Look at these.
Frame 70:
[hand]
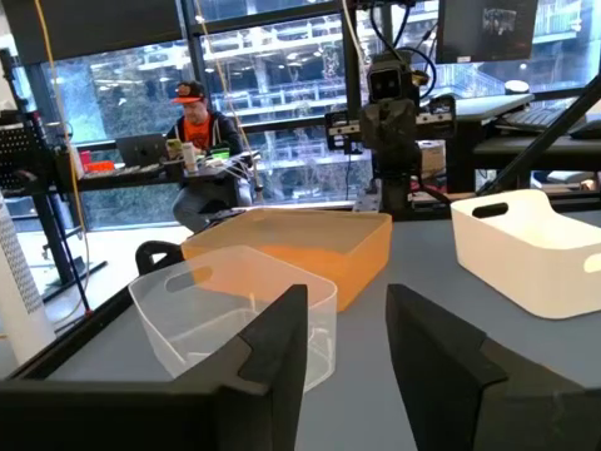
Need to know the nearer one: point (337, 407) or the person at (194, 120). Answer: point (337, 407)
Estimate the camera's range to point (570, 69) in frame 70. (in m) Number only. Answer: 3.31
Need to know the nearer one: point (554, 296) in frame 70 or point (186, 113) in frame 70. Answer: point (554, 296) in frame 70
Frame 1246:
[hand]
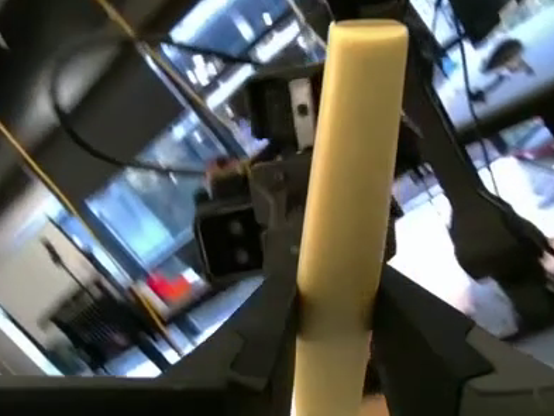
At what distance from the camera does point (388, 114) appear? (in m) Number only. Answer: 0.08
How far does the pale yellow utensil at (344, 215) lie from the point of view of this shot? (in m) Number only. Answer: 0.09
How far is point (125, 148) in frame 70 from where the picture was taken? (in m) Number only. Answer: 2.52
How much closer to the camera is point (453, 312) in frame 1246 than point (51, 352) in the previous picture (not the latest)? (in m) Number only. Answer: 0.36
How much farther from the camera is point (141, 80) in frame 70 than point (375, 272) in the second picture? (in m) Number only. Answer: 3.46
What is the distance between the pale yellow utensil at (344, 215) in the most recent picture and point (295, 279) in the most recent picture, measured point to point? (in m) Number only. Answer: 0.02
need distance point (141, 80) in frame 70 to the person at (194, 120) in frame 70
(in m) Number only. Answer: 1.07
